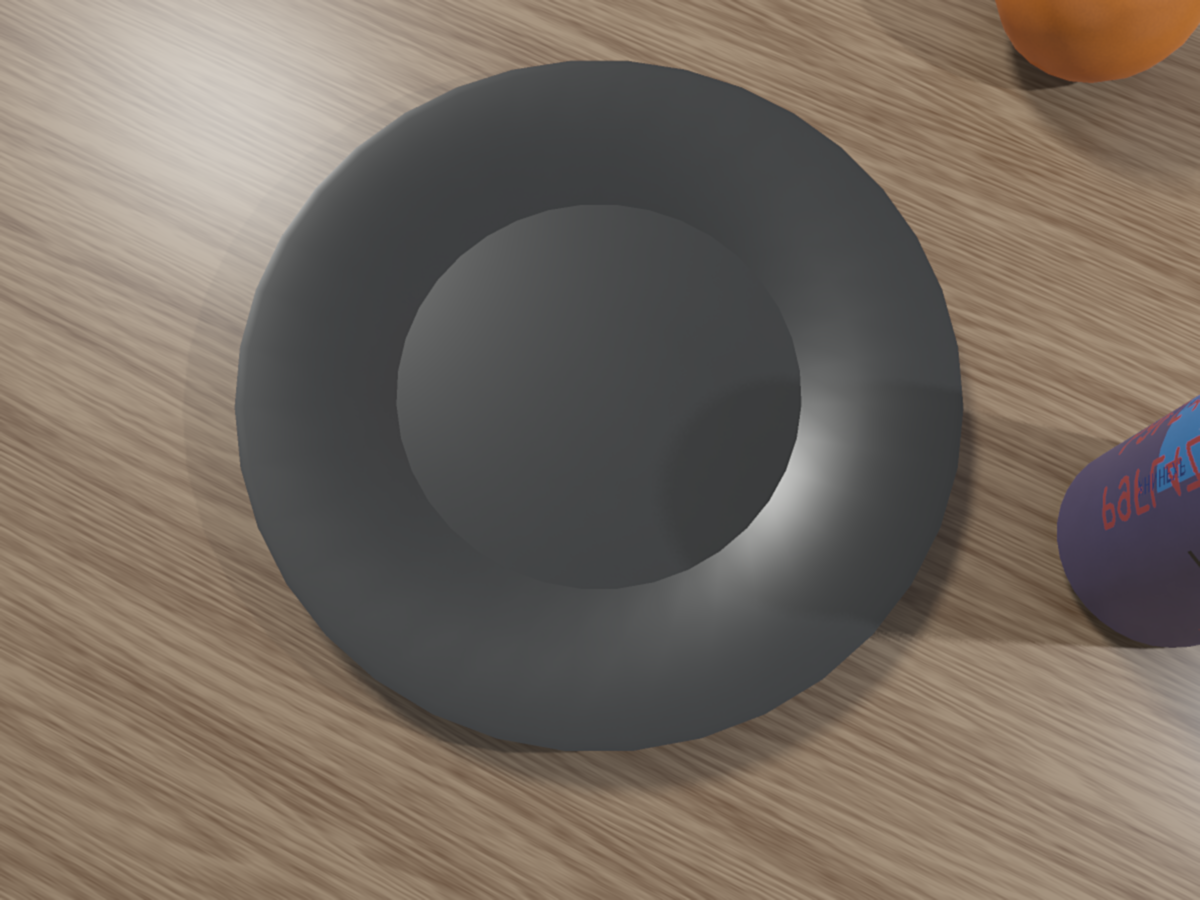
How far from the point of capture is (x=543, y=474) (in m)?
0.36

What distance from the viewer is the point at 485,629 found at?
34.5 centimetres

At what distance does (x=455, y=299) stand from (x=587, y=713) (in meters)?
0.14

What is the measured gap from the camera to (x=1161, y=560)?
0.979 feet

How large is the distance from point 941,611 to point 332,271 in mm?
224

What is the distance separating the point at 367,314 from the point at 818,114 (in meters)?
0.17

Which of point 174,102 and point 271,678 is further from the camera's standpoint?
point 174,102

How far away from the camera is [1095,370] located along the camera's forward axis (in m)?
0.38

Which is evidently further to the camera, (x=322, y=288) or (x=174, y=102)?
(x=174, y=102)

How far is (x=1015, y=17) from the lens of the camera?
0.38 metres

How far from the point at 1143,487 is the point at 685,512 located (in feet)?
0.43

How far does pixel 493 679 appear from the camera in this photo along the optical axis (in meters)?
0.34

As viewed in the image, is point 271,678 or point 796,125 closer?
point 271,678

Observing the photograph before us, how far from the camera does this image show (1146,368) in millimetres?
379

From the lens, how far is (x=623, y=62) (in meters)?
0.39

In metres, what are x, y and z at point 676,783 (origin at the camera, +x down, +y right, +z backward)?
(0.100, 0.023, -0.343)

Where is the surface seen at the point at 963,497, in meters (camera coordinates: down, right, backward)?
(0.015, 0.117, -0.367)
